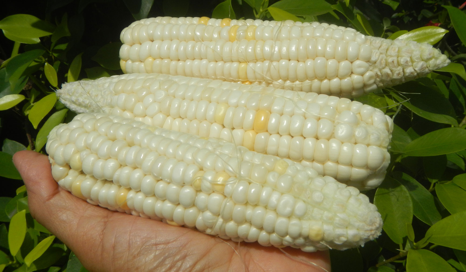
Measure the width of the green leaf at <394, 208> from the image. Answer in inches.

About 0.8 in across.

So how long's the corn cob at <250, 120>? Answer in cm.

I'd say 18.9 cm.

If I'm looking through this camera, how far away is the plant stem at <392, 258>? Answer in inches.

8.0 in or so.

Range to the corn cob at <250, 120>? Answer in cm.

The camera is 19.3 cm from the corn cob at <250, 120>.

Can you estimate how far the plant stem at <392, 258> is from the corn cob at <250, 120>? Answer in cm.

Approximately 12.1 cm.

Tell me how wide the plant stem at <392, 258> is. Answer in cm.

Close to 0.2 cm.

